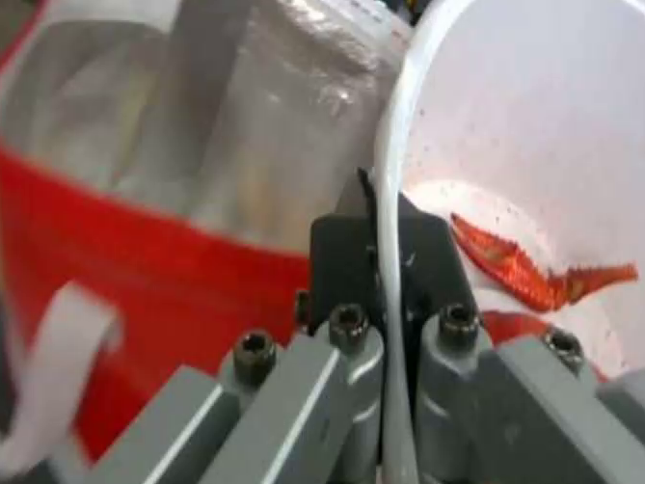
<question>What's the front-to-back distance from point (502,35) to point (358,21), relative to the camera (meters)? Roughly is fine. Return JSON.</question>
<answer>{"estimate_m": 0.22}</answer>
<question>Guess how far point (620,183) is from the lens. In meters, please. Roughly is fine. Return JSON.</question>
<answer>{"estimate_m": 0.22}</answer>
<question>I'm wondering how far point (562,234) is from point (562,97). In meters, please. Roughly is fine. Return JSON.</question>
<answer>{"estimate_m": 0.06}</answer>
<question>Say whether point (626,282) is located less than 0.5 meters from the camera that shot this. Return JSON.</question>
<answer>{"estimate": true}</answer>
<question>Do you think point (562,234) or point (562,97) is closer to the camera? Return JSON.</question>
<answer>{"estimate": "point (562,97)"}</answer>
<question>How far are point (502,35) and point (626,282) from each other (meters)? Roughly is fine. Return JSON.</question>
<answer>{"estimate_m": 0.12}</answer>
